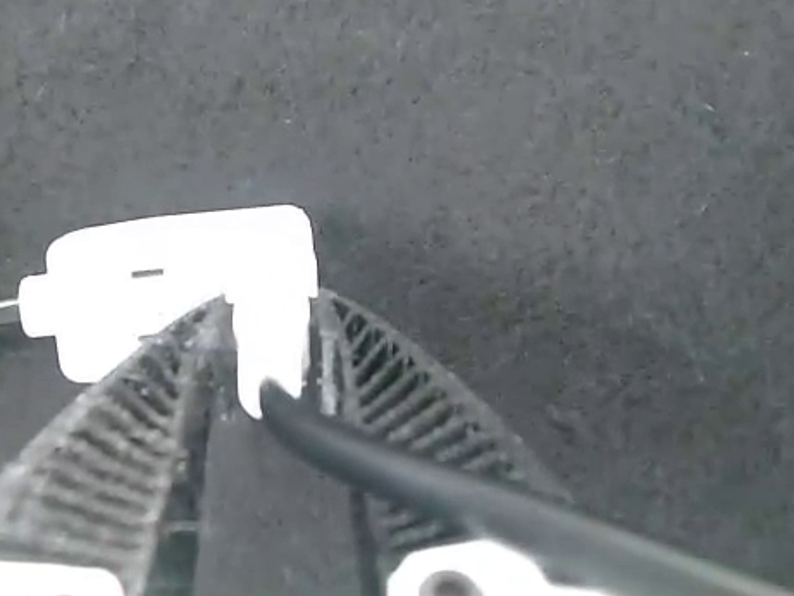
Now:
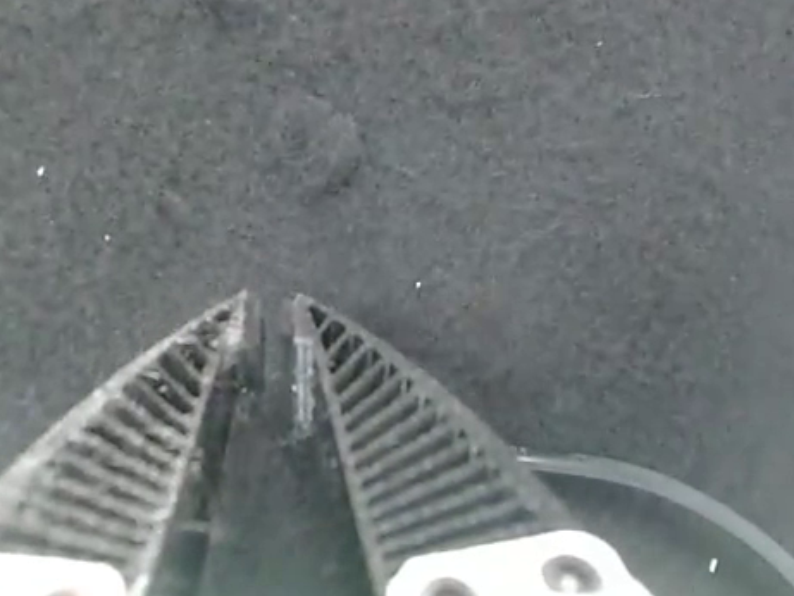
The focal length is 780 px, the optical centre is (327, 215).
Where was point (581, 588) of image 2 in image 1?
on the gripper
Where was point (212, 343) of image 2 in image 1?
moved
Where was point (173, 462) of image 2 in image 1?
moved
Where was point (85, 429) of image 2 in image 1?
on the gripper
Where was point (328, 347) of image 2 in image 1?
moved
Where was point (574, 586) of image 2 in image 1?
on the gripper
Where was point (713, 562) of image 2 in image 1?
out of view
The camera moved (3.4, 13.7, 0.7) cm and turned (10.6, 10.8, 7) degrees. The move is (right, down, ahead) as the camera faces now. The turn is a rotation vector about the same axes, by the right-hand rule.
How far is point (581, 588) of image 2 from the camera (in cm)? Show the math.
Same point in image 1: it moves with the camera, so can't triangulate
Estimated depth: about 7.9 cm
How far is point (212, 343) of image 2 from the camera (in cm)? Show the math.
Same point in image 1: it moved, so can't triangulate
Estimated depth: about 12.1 cm
